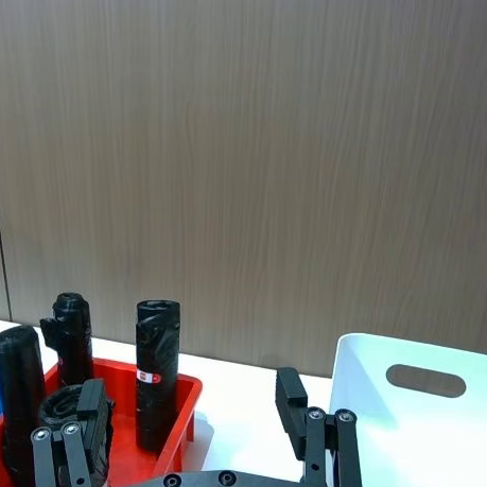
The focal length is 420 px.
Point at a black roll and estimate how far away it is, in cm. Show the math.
Location: (158, 317)
Edge pixels: (158, 300), (158, 451)
Apparent span = 451 − 300 = 151 px
True span ≈ 16.4 cm
Distance from the camera = focal length × true span ÷ apparent span = 420 × 16.4 ÷ 151 = 45.6 cm
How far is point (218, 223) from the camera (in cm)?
57.6
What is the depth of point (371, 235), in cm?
51.7
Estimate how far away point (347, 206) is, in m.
0.516
